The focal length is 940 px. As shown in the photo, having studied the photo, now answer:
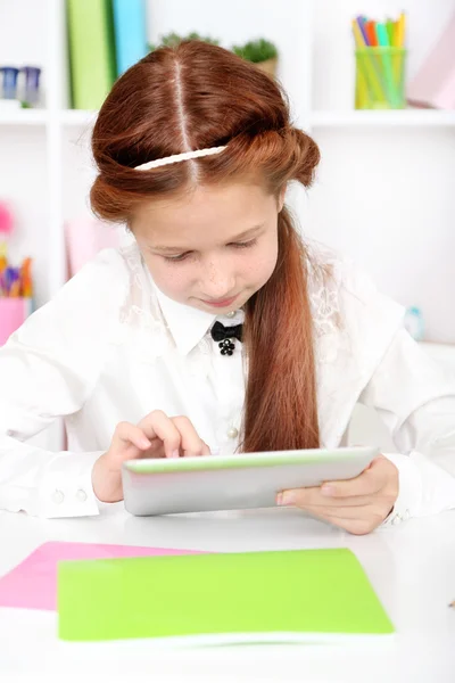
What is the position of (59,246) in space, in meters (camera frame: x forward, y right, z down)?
(2.40, -0.43, -0.24)

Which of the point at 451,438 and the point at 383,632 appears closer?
the point at 383,632

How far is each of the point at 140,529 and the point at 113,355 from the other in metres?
0.44

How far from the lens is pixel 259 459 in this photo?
0.92 m

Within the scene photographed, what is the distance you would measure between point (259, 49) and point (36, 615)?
1.91 m

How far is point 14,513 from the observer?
117 centimetres

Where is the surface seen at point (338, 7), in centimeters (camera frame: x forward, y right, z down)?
(258, 31, -92)

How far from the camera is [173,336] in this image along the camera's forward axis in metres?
1.47

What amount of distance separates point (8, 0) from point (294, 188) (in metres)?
1.03

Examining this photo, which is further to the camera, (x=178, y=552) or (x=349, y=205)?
(x=349, y=205)

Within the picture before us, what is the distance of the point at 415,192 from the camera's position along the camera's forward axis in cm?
262

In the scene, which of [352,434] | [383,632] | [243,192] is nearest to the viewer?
[383,632]

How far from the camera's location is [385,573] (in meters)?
0.95

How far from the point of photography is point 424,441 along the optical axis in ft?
4.58

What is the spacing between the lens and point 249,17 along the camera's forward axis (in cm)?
258

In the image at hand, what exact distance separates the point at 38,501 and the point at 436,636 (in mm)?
564

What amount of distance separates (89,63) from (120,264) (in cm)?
108

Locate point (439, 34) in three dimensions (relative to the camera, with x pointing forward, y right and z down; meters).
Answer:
(2.55, 0.58, -0.83)

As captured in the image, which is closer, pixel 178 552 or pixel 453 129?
pixel 178 552

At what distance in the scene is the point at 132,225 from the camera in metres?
1.25

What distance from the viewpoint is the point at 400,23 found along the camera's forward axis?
236cm

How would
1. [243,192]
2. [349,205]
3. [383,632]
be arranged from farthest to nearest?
[349,205] > [243,192] > [383,632]

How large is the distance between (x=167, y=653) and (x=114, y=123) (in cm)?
71
